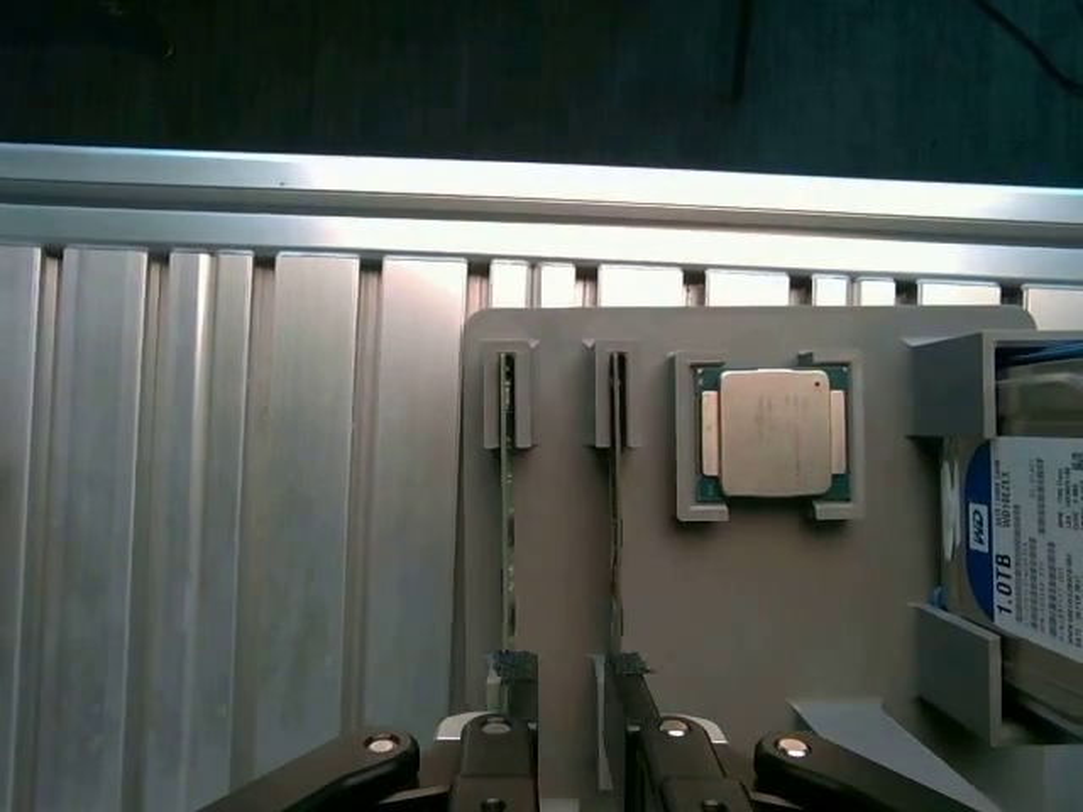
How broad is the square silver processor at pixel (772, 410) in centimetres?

3.7

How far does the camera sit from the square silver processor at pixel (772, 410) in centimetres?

22.4

